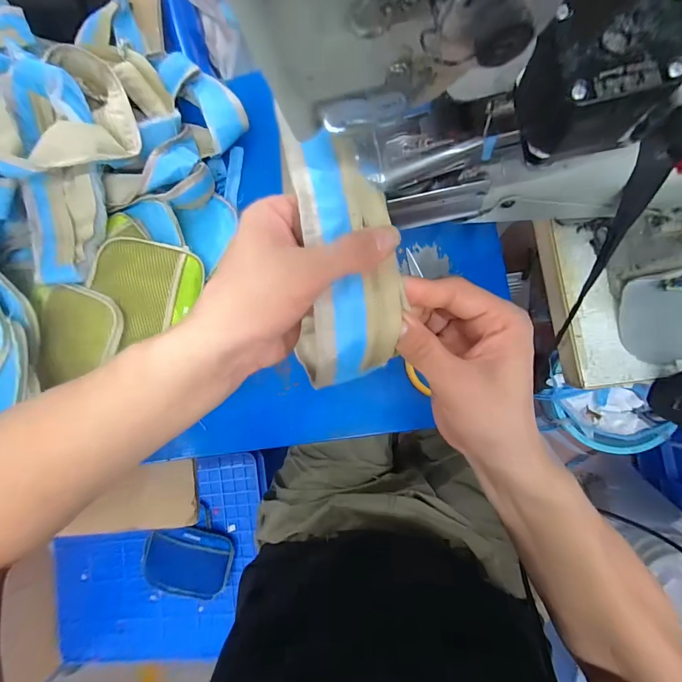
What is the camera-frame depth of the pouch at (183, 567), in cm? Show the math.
Edges: (142, 560), (233, 560)
Physical size across the view ≈ 21.1 cm
Size in pixels = 233 - 142 = 91 px
Focal length ≈ 350 px
Distance = focal length * physical size / size in pixels = 350 * 21.1 / 91 = 81.2 cm
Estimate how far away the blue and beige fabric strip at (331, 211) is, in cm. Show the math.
Edges: (322, 128), (344, 382)
Physical size across the view ≈ 16.1 cm
Size in pixels = sqrt((344 - 322)^2 + (382 - 128)^2) = 255 px
Distance = focal length * physical size / size in pixels = 350 * 16.1 / 255 = 22.1 cm
